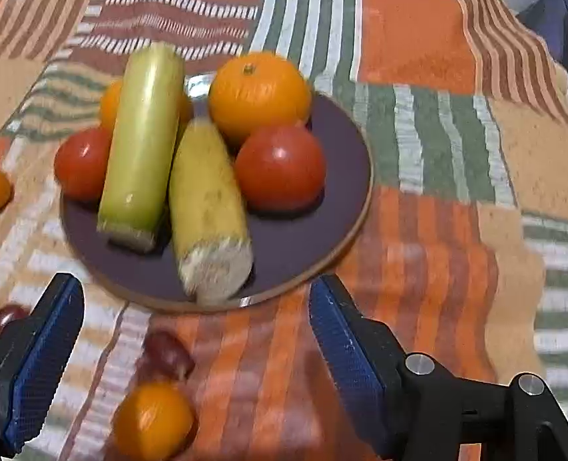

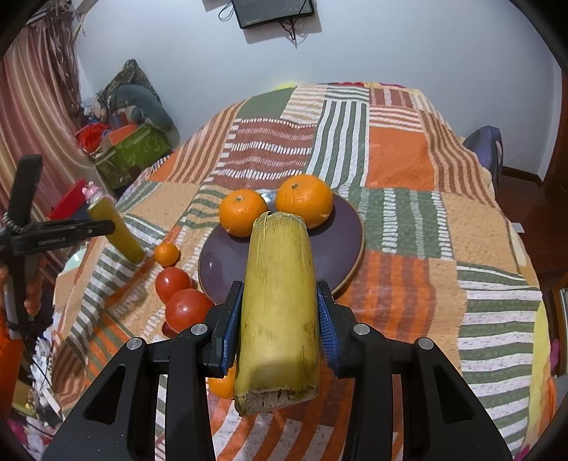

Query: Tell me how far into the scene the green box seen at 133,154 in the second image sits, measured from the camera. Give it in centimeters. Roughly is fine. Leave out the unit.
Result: 115
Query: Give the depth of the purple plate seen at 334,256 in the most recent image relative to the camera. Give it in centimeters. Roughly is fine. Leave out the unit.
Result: 21
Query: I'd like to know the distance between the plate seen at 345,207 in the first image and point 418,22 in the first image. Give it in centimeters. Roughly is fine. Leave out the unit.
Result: 26
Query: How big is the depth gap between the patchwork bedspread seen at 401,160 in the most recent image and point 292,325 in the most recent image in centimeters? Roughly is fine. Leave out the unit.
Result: 22
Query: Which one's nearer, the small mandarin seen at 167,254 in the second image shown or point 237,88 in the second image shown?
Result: small mandarin seen at 167,254 in the second image shown
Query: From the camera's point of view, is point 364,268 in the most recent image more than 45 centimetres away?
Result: Nope
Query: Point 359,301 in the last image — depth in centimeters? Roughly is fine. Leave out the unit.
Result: 17
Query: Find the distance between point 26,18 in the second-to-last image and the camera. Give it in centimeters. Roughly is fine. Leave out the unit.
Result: 36
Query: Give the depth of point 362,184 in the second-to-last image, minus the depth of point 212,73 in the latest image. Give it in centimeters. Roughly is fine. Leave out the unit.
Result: -80
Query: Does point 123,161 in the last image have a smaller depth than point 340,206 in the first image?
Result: Nope
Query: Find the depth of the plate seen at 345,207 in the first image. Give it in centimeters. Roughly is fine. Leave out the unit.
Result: 22
